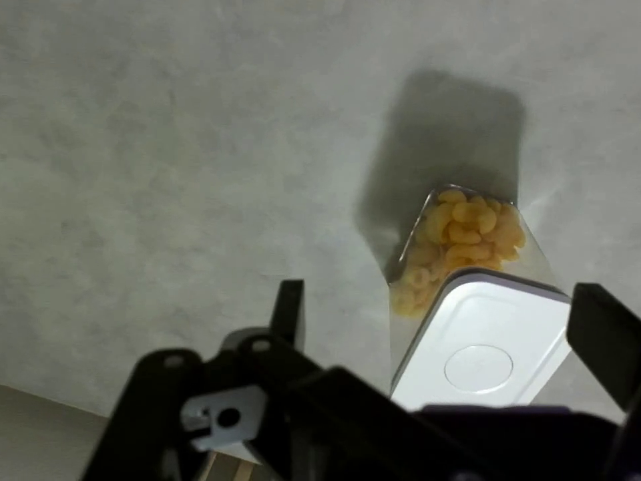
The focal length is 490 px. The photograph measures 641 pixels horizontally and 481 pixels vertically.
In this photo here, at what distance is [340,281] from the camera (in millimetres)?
547

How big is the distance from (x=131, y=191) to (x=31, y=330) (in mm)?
269

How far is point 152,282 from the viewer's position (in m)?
0.577

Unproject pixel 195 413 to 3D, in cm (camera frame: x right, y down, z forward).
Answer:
(-2.7, 3.7, 10.7)

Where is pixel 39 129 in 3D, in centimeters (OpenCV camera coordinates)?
(-26.6, -10.6, 48.4)

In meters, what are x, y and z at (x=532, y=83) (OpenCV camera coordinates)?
(0.180, -0.133, 0.405)

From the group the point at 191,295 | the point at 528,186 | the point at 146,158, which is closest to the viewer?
the point at 528,186

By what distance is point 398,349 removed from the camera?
428mm

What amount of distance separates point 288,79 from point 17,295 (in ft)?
1.414

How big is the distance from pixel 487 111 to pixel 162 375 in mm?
392

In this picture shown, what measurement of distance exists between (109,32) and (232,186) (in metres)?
0.165

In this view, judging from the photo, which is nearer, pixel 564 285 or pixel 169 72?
pixel 169 72

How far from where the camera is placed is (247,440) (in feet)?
0.382

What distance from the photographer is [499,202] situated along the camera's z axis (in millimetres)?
464

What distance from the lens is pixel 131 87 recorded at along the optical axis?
1.475 feet

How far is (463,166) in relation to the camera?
45.4 centimetres

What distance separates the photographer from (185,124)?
18.25 inches

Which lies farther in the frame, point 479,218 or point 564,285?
point 564,285

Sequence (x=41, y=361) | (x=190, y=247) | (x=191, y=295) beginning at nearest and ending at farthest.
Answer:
(x=190, y=247) → (x=191, y=295) → (x=41, y=361)

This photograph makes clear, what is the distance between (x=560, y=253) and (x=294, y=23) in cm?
34.3

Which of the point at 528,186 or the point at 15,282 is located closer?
the point at 528,186

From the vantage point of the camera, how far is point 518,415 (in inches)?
3.65

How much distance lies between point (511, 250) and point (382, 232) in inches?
5.45
